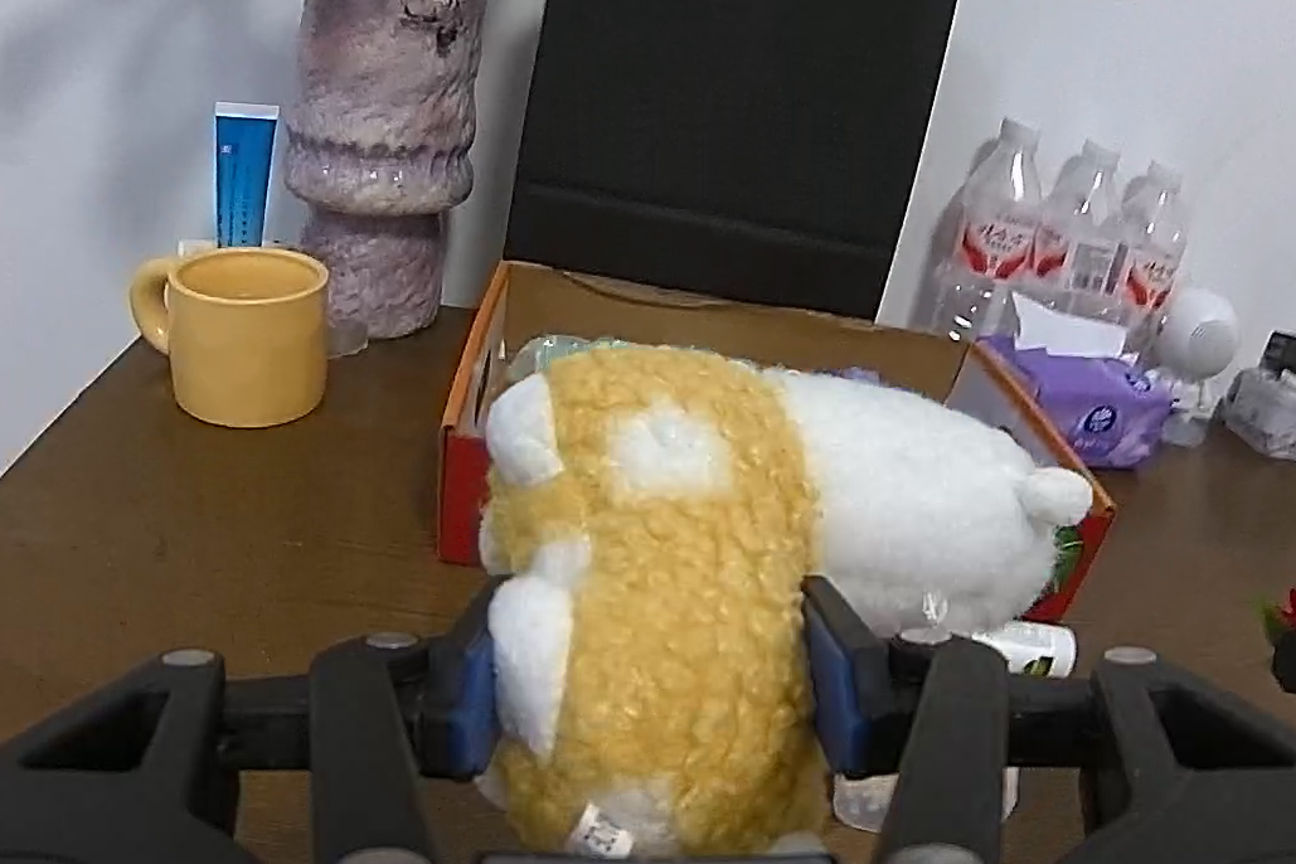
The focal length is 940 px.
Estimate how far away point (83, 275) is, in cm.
71.2
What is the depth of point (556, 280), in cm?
60.5
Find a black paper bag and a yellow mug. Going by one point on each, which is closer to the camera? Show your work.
Black paper bag: at (734, 90), depth ≈ 57.1 cm
Yellow mug: at (246, 354), depth ≈ 47.8 cm
Comparison: 47.8 < 57.1
Closer to the camera: yellow mug
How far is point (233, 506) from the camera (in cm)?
42.9
